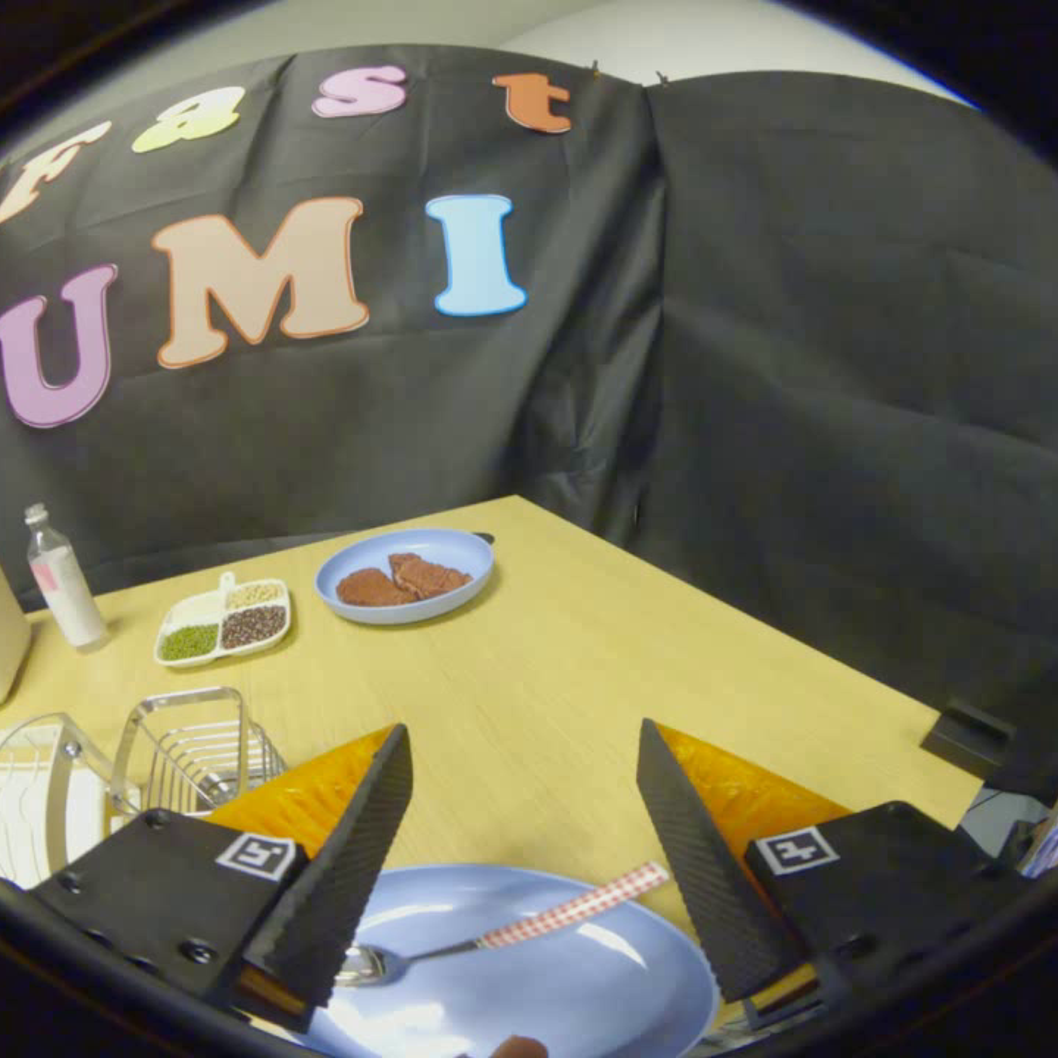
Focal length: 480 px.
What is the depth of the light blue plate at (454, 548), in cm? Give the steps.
Physical size ≈ 21.9 cm
Opposite edges: (318, 593), (493, 558)
Size in the image = √((493 − 318)² + (593 − 558)²) = 178 px
Distance = focal length × physical size / size in the image = 480 × 21.9 / 178 = 59.1 cm
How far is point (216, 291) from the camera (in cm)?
54.4
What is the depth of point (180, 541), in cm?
70.8
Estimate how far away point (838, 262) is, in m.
0.551
